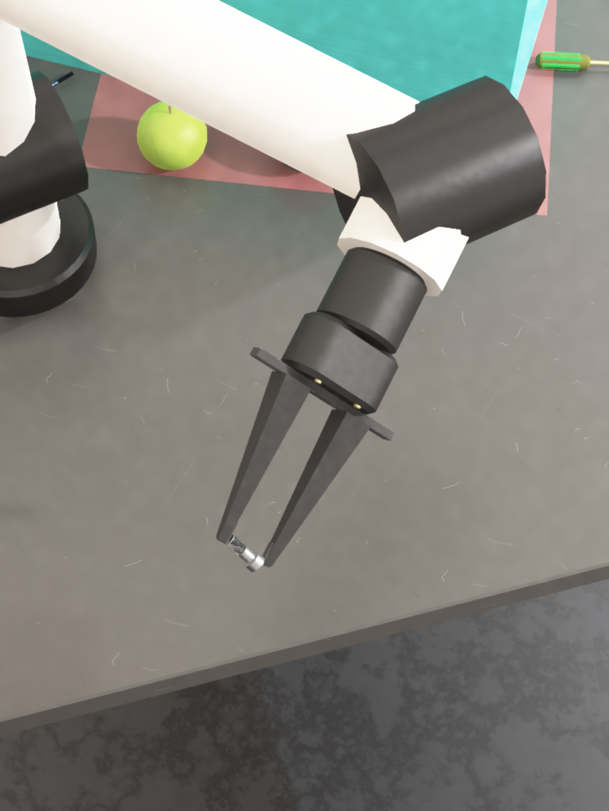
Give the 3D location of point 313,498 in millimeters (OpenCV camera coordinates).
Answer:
(6, 60, 989)

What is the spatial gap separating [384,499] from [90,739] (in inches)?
29.18

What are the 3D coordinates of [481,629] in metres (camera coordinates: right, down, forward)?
(0.214, 0.270, 1.860)

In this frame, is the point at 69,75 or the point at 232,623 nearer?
the point at 232,623

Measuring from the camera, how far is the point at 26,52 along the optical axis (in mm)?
1415

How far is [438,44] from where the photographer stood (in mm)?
1257

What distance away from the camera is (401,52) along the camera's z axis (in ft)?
4.189

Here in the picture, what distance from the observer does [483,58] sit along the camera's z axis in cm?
125.5

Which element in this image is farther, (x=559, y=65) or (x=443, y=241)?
(x=559, y=65)

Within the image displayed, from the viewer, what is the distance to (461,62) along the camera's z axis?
126.6cm

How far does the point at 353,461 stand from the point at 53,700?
0.292 metres

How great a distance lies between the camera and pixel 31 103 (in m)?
1.140

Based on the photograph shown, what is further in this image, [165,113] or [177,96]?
[165,113]

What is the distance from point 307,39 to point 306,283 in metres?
0.207

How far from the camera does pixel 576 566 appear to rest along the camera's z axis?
1.154 metres

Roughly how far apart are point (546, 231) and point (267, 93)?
0.413 metres

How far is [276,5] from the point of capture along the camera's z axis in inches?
50.16
